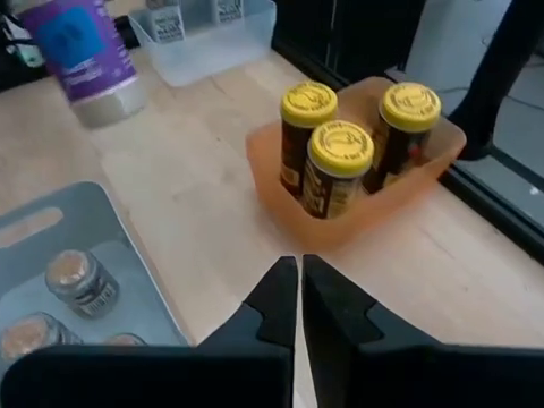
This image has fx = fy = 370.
- Estimate the camera's range to point x=508, y=74. Report lengths in millimetres.
- The camera is 1334 mm from point x=508, y=74.
- Estimate the camera's range to point x=171, y=60. Report lengths in millimetres.
- The camera is 474 mm from point x=171, y=60.
- Estimate the camera's range to point x=509, y=271. Report lengths in millimetres.
- The camera is 338 mm from point x=509, y=271.
- Estimate the camera's range to point x=407, y=198. Report lengths in millimetres.
- The camera is 369 mm from point x=407, y=198.
- Estimate the camera's range to point x=470, y=73. Report lengths in millimetres.
- The camera is 1996 mm from point x=470, y=73.
- Estimate the camera's range to point x=69, y=52. Report lengths in millimetres.
- The camera is 194 mm from point x=69, y=52.
